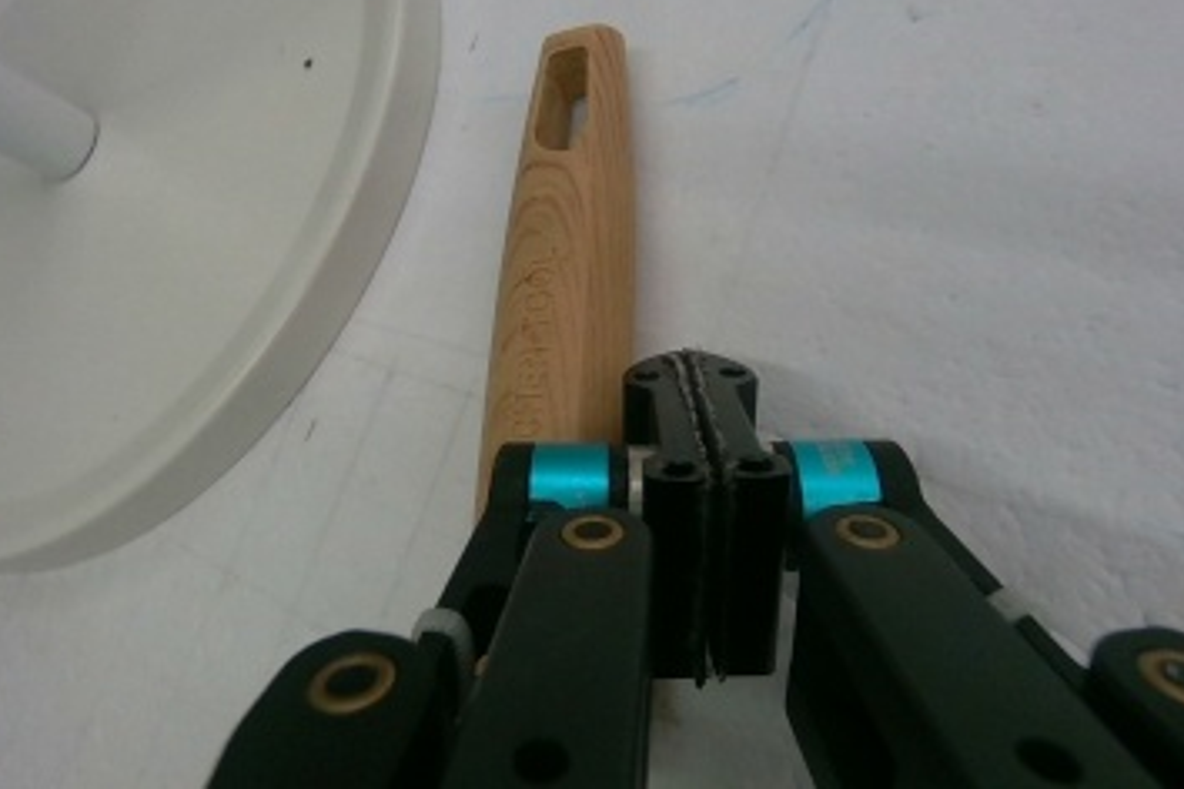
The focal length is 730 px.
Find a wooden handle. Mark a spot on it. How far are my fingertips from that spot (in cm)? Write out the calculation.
Where the fingertips would meet: pixel (665, 429), depth ≈ 11.2 cm
Wooden handle: pixel (563, 346), depth ≈ 9.6 cm
Forward = object depth − fingertip depth = 9.6 − 11.2 = -1.6 cm
Right of the fingertips ≈ -1.5 cm
Down from the fingertips ≈ -1.2 cm
Straight-line distance = √(forward² + right² + down²) = √((-1.6)² + (-1.5)² + (-1.2)²) = 2.5 cm
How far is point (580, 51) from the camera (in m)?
0.130
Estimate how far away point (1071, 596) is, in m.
0.087
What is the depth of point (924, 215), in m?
0.107
